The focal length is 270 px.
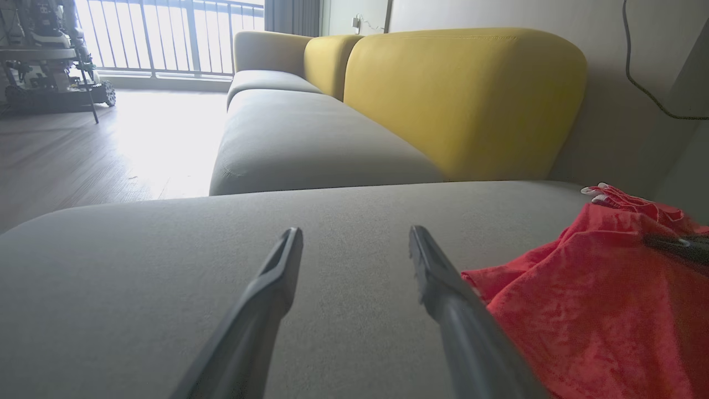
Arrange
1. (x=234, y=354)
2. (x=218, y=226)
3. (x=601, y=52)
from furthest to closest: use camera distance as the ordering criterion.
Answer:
(x=601, y=52), (x=218, y=226), (x=234, y=354)

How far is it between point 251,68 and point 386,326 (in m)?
2.834

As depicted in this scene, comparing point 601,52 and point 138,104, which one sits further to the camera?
point 138,104

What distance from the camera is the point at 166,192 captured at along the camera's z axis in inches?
44.08

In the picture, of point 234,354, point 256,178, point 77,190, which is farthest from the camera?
point 77,190

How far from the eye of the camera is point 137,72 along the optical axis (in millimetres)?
3035

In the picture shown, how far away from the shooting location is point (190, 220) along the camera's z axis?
0.327 meters

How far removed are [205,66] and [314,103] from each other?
2.992m

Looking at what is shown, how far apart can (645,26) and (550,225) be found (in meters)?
0.592

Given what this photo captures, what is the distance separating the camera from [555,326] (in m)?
0.207

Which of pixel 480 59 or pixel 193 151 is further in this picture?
pixel 193 151

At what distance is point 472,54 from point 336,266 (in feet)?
2.251

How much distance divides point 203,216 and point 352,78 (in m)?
1.315

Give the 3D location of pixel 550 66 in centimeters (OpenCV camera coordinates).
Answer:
(45.9, -34.1, 61.5)

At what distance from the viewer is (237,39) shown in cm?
236.7

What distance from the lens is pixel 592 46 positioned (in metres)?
0.663

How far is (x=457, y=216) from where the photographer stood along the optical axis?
0.383m

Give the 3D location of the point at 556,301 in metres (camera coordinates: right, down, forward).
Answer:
(0.167, 0.074, 0.218)

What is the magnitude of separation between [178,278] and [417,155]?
648 millimetres

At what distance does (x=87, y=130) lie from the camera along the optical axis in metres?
1.661

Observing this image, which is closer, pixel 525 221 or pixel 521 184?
pixel 525 221

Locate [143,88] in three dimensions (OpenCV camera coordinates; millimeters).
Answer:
(-2403, -1394, 2981)

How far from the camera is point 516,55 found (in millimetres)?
600
